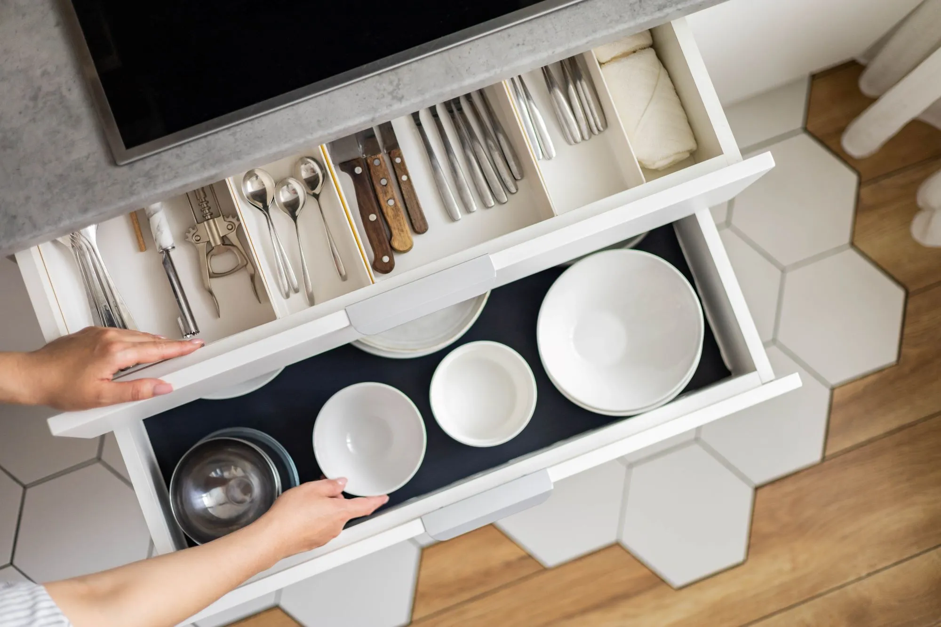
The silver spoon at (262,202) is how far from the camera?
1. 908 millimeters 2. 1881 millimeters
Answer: 1
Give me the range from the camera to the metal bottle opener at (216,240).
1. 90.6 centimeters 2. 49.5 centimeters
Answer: 1
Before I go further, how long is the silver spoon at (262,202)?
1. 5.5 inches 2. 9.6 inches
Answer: 1
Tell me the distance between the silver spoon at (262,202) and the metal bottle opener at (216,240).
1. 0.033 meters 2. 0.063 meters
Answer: 2
